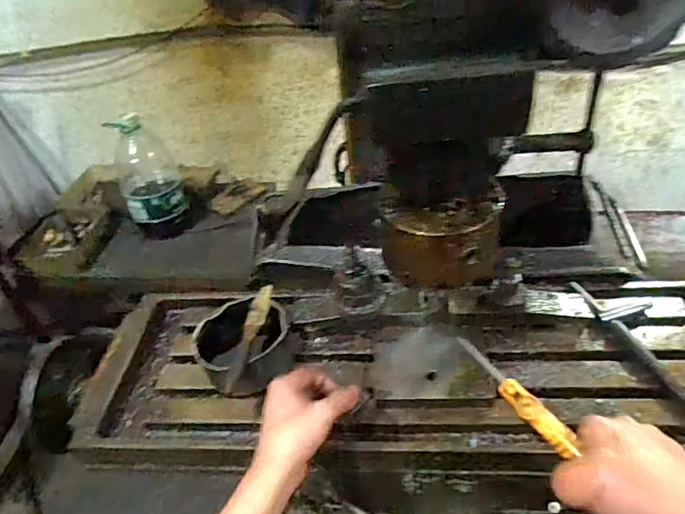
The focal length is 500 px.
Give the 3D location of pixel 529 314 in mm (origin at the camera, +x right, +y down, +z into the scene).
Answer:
(226, 69, 609)

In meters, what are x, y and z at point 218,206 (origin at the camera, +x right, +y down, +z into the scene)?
(-0.397, -0.161, 1.613)

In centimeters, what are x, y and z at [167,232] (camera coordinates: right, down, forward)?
(-54.5, -7.7, 156.4)

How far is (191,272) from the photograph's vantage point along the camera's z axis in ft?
5.159

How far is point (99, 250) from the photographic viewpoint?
1548mm

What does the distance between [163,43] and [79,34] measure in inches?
11.55

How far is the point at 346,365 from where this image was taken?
598 millimetres

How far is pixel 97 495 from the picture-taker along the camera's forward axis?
4.487 feet

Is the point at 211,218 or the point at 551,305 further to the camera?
the point at 211,218

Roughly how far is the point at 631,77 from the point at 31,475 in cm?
217.2

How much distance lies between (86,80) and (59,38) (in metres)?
0.146

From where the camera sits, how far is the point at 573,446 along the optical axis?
0.390 metres

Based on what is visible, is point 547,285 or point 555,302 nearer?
point 555,302

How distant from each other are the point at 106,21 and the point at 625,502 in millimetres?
1812

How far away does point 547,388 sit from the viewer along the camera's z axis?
569 millimetres

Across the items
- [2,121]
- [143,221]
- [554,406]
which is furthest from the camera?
[2,121]

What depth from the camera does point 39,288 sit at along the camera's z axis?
5.363ft

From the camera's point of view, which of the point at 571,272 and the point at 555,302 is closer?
the point at 555,302

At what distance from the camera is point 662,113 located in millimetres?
1583

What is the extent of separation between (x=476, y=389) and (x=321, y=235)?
1.527 feet

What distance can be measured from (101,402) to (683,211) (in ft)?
6.594

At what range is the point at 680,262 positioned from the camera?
6.355 feet

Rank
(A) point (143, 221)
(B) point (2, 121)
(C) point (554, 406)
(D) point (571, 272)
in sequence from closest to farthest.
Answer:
(C) point (554, 406) < (D) point (571, 272) < (A) point (143, 221) < (B) point (2, 121)
